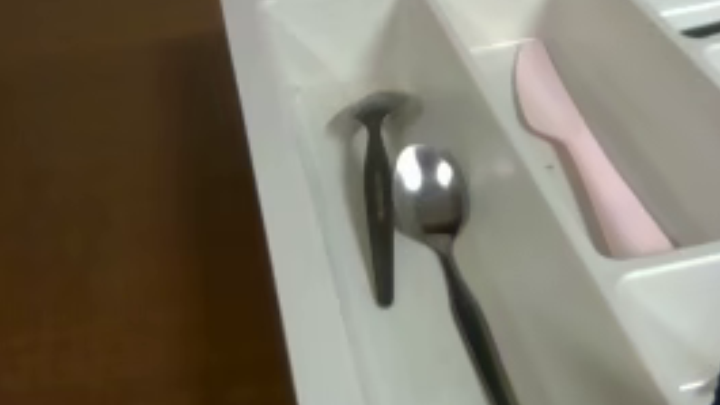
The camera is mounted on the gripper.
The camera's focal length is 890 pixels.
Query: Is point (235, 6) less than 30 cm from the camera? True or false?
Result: False.
